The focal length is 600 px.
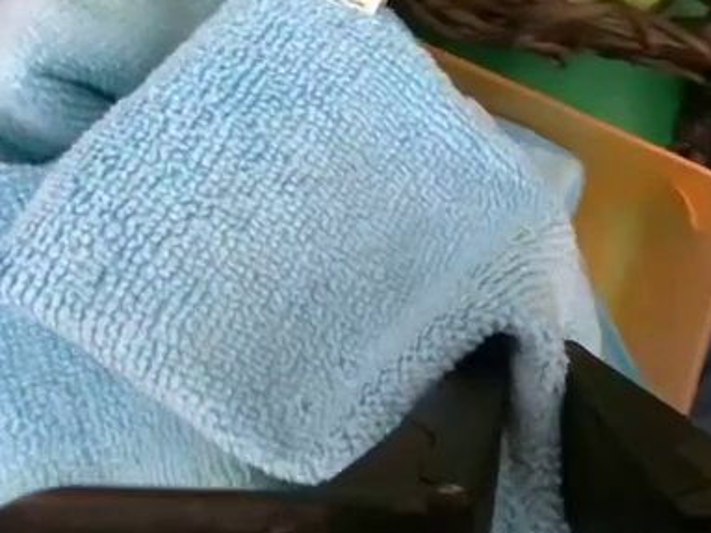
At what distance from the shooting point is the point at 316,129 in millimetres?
99

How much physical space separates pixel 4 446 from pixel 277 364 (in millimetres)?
65

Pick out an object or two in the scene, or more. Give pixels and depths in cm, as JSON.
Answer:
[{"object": "tan bin", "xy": [667, 218], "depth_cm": 21.7}, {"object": "top blue towel", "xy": [530, 324], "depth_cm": 8.8}]

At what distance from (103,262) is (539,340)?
0.219 ft

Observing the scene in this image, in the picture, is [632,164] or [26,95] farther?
[632,164]

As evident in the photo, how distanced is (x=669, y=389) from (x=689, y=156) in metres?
0.119

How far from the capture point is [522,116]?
196mm

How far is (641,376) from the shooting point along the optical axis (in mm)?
215

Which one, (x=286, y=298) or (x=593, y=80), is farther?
(x=593, y=80)

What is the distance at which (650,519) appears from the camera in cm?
5.4

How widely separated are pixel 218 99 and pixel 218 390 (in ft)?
0.150

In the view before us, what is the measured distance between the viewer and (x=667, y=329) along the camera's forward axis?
0.686ft

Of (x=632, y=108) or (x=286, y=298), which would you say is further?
(x=632, y=108)

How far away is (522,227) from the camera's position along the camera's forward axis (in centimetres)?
9.7

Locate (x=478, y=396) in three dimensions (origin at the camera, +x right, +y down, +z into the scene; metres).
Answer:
(0.016, 0.017, 0.077)

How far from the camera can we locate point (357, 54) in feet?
0.332

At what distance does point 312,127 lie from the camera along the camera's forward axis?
9.9 centimetres

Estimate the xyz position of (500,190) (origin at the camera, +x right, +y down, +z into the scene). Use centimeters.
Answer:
(2.4, -1.3, 9.9)
